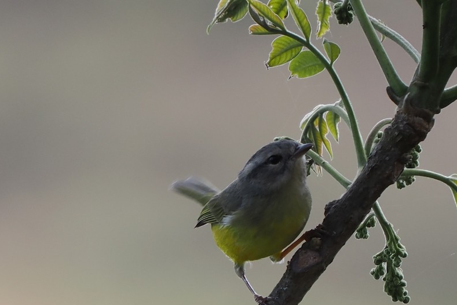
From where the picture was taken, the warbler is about 18.7 inches away.
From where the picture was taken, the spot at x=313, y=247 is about 13.0 inches away.
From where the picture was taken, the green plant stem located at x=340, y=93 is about 13.5 inches away.
